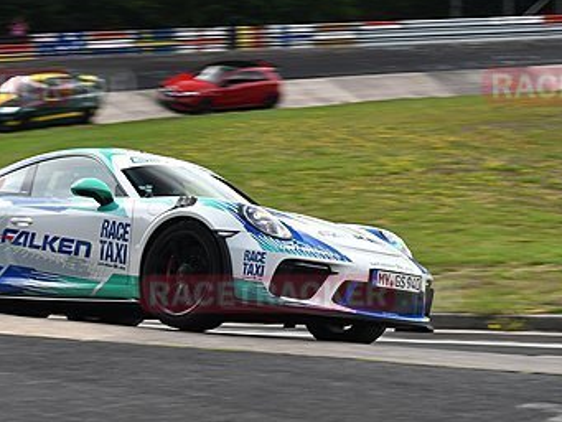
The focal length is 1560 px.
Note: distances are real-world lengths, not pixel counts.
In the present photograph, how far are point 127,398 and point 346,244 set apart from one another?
3433 mm

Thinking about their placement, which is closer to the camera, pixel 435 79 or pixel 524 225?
pixel 524 225

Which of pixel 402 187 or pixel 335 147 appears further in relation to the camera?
pixel 335 147

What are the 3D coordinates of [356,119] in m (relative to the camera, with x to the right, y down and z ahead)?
(1.57, -1.89, 32.14)

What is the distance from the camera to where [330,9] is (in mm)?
62040

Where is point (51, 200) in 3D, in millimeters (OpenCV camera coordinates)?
(-1724, -82, 11749)

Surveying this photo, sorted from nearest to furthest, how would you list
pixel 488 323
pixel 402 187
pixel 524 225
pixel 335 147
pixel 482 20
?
pixel 488 323 < pixel 524 225 < pixel 402 187 < pixel 335 147 < pixel 482 20

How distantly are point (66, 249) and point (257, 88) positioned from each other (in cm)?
2361

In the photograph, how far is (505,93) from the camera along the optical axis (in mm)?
37888

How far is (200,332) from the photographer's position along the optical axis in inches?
429

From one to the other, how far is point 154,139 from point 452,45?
20.6m

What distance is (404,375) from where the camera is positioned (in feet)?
28.3

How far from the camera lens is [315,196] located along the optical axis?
2108 centimetres

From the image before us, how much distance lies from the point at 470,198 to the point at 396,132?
8063 mm

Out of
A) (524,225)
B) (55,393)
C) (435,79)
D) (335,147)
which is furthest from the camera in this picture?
(435,79)

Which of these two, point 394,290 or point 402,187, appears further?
point 402,187

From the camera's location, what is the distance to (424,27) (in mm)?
48608

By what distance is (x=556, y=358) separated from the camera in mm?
9892

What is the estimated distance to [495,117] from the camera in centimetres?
3129

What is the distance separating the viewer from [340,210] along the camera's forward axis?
20.0 meters

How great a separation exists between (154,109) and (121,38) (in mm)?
11390

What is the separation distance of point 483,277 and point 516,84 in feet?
82.9

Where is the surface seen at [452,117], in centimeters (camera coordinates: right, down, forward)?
(348, -189, 3149)
